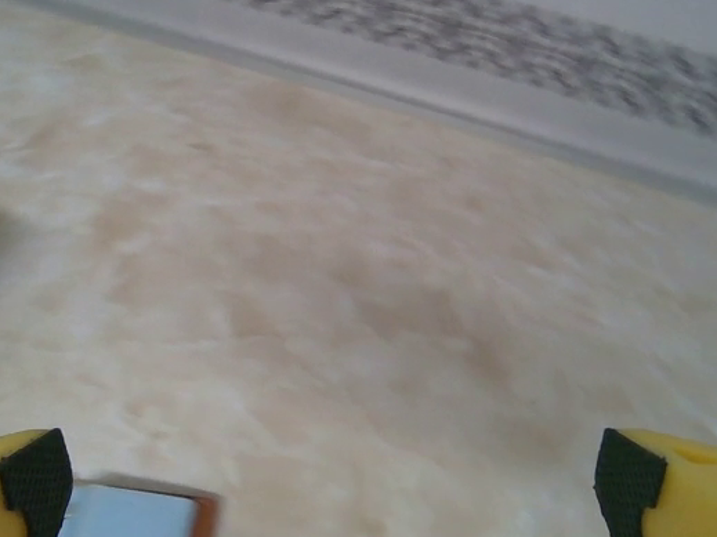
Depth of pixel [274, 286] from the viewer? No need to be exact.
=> Somewhere near 38 cm.
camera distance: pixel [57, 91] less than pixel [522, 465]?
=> No.
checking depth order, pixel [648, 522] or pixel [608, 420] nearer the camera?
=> Going with pixel [648, 522].
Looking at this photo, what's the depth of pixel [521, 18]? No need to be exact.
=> 44 cm.
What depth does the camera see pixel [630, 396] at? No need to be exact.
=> Close to 37 cm.
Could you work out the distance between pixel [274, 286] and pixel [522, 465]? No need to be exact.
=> 20 cm
